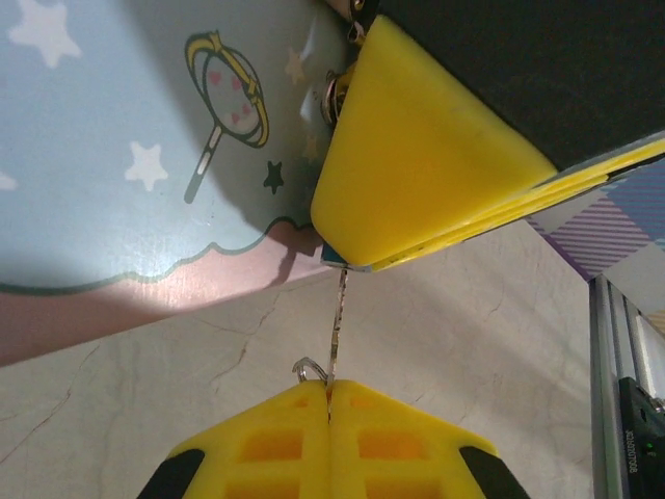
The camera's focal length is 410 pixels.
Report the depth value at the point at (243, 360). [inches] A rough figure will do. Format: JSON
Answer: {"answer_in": 8}
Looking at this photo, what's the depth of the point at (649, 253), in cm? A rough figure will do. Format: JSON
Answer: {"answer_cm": 54}
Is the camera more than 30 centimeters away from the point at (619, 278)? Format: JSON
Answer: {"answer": true}
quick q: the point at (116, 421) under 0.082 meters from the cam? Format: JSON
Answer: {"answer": false}
